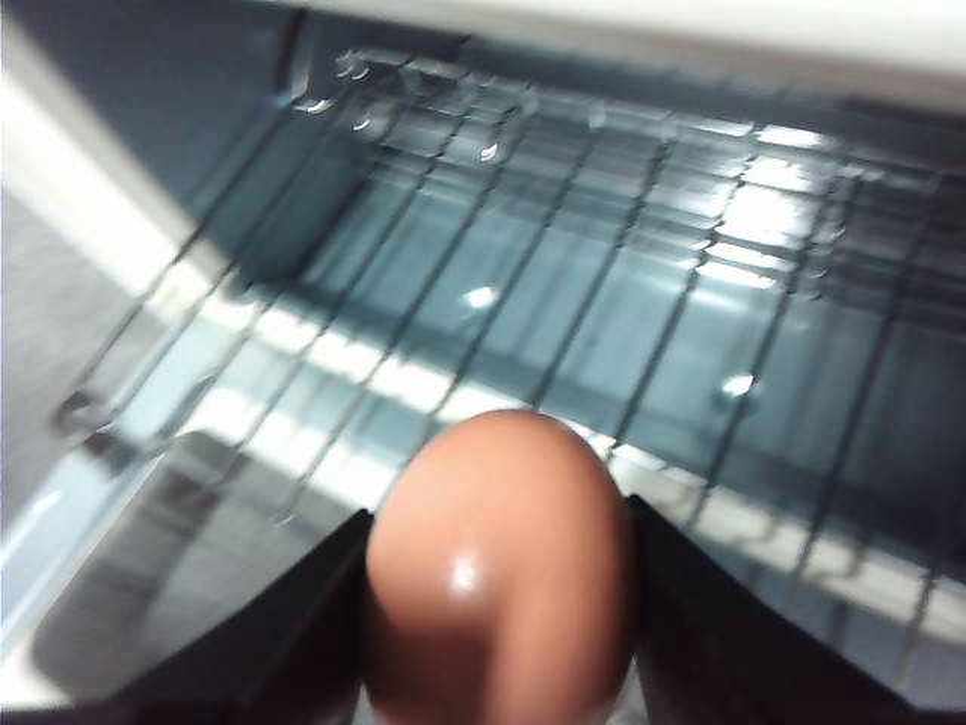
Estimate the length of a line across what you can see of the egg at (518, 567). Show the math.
Physical size ≈ 3.7 cm
Opposite edges: (367, 567), (633, 567)
Apparent size = 633 - 367 = 266 px
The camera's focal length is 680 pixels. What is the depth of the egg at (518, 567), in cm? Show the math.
Distance from the camera = focal length × physical size / apparent size = 680 × 3.7 / 266 = 9.5 cm
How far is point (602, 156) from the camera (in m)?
0.266
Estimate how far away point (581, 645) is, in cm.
8.7
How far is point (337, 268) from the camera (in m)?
0.278
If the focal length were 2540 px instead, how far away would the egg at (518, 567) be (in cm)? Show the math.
Distance from the camera = focal length × physical size / apparent size = 2540 × 3.7 / 266 = 35.3 cm
